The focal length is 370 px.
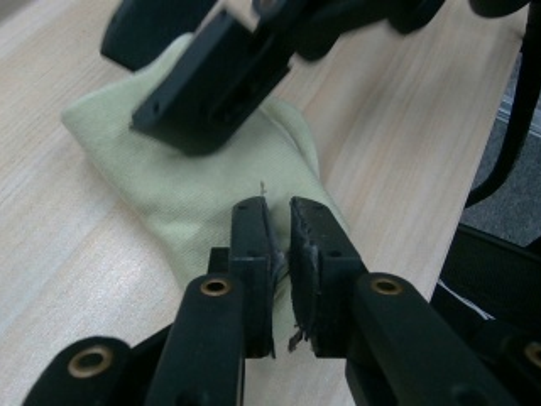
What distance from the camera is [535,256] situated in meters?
0.34

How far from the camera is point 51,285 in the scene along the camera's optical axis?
0.369ft

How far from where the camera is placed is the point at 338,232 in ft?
0.27

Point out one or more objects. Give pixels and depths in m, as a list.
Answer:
- pale green cloth [203,185]: 0.106 m

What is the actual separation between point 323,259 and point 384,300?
0.01 meters

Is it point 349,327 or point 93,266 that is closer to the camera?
point 349,327

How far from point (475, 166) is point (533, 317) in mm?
238

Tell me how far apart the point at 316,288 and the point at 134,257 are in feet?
0.24

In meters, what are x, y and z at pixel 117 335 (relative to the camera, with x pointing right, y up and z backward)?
(-0.047, -0.041, -0.110)

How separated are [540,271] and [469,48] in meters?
0.25

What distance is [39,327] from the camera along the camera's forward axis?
0.11 meters

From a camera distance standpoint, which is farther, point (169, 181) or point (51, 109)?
point (51, 109)

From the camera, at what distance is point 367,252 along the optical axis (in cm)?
13.4

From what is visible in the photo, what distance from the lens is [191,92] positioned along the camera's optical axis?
0.10 metres

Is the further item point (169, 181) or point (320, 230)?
point (169, 181)

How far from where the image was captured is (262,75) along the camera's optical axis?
0.11 meters

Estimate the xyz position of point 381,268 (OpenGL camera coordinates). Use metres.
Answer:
(0.039, -0.023, -0.132)

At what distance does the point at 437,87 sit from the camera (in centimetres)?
17.4
